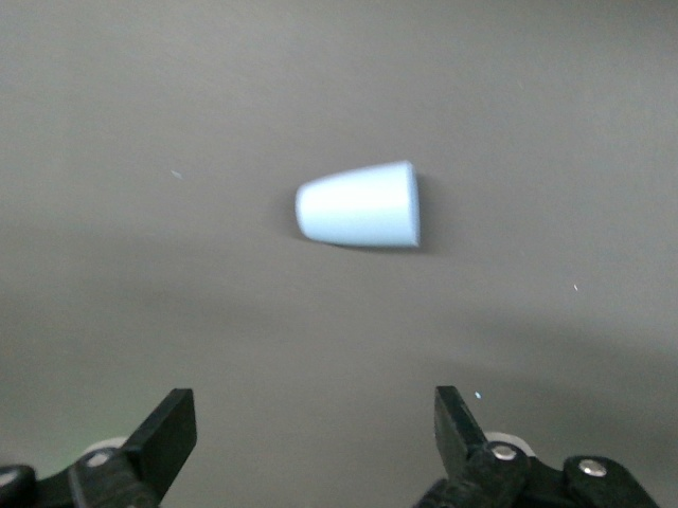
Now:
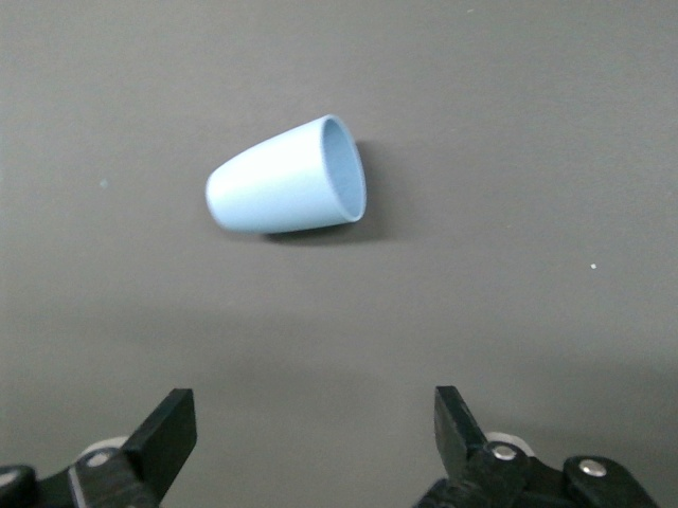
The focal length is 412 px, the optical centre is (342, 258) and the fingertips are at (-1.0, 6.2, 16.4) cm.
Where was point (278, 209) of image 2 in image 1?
[361, 230]
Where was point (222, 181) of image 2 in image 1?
[318, 202]
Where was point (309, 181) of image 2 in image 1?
[395, 217]
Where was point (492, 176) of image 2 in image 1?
[514, 214]
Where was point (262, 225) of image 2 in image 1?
[340, 239]
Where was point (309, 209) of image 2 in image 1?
[386, 233]
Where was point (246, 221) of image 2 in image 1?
[327, 234]
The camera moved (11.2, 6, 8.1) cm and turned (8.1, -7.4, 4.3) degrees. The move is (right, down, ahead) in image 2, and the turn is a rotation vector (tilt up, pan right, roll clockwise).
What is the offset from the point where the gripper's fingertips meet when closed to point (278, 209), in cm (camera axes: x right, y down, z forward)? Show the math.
In image 1: (361, 230)
Lens distortion: small
Without the rotation = (361, 230) rotated by (-8.1, 7.4, -4.3) degrees = (415, 285)
Disparity in x = 415 - 278 = 137 px
Pixels from centre = 415 - 342 = 73 px
Depth = (focal length * move right - pixels from centre * move ahead) / disparity = (412 * 11.2 - 73 * 8.1) / 137 = (4614.4 - 591.3) / 137 = 4023.1 / 137 = 29.4 cm
Right of the camera = (x - centre x) * depth / focal length = (278 - 342) * 29.4 / 412 = -4.6 cm
Down from the camera = (y - centre y) * depth / focal length = (209 - 258) * 29.4 / 412 = -3.5 cm
From the fingertips = (right, down, depth) - fingertips = (-4.6, -3.5, 29.4) - (-1.0, 6.2, 16.4) = (-3.6, -9.7, 13.0) cm
Would closing now pinch that exact spot? no
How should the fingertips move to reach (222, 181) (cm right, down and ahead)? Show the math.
In image 1: (318, 202)
Lens distortion: small
Without the rotation = (318, 202) rotated by (-8.1, 7.4, -4.3) degrees = (369, 261)
Disparity in x = 369 - 222 = 147 px
Pixels from centre = 369 - 342 = 27 px
Depth = (focal length * move right - pixels from centre * move ahead) / disparity = (412 * 11.2 - 27 * 8.1) / 147 = (4614.4 - 218.7) / 147 = 4395.7 / 147 = 29.9 cm
Right of the camera = (x - centre x) * depth / focal length = (222 - 342) * 29.9 / 412 = -8.7 cm
Down from the camera = (y - centre y) * depth / focal length = (181 - 258) * 29.9 / 412 = -5.6 cm
From the fingertips = (right, down, depth) - fingertips = (-8.7, -5.6, 29.9) - (-1.0, 6.2, 16.4) = (-7.7, -11.8, 13.5) cm
Would closing now pinch that exact spot? no
